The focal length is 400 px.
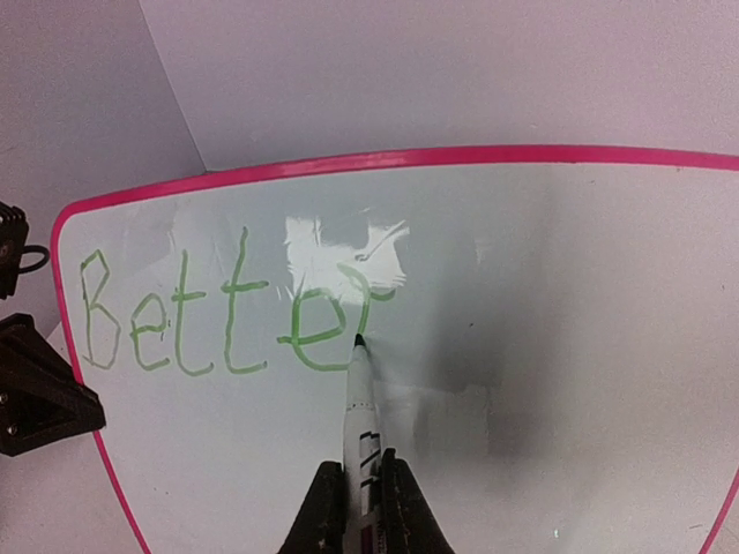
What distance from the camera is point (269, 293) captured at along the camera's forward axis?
0.503 ft

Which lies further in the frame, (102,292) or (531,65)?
(531,65)

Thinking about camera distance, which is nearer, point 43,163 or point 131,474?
point 131,474

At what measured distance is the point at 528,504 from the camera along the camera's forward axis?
143 mm

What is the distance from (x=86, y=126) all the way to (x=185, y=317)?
0.577 metres

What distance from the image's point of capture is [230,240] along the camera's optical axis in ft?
0.503

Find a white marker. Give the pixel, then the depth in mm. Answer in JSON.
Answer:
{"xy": [360, 404], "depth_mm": 115}

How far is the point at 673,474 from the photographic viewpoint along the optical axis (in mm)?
127

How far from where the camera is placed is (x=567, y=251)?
0.129 metres

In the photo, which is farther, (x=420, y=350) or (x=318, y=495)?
(x=420, y=350)

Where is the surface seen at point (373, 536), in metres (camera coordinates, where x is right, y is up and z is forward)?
(0.002, -0.053, 0.069)

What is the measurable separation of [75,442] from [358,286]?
430 millimetres

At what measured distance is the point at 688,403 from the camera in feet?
0.405

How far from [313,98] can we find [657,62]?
0.474 m

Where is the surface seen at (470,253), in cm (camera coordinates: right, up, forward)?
(3.8, 0.9, 13.6)

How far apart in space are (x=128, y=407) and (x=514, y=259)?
198mm

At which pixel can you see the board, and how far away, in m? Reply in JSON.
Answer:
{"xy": [577, 369], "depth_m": 0.133}

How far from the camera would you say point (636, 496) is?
0.434 feet

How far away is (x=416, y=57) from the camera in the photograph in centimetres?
44.9
